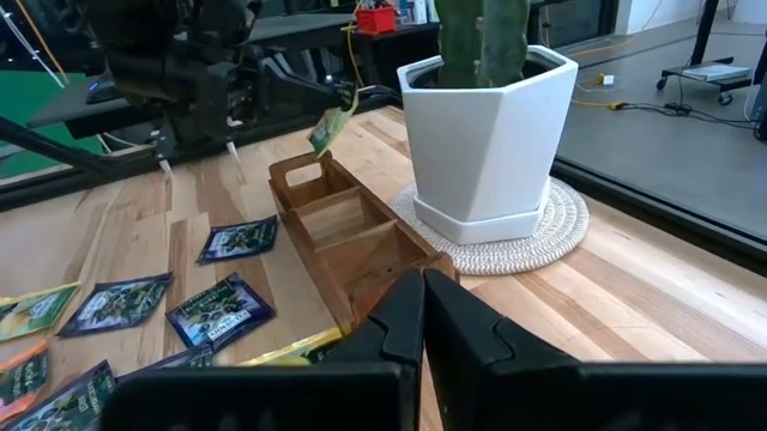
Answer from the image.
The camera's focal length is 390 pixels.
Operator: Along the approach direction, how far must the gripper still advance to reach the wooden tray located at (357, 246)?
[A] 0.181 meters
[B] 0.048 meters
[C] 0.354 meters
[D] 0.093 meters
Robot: A
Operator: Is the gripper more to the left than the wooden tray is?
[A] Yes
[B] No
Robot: B
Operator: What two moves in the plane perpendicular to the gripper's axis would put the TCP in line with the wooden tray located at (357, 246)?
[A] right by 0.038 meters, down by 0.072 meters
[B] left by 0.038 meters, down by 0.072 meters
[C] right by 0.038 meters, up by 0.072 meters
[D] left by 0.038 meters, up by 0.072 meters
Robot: B
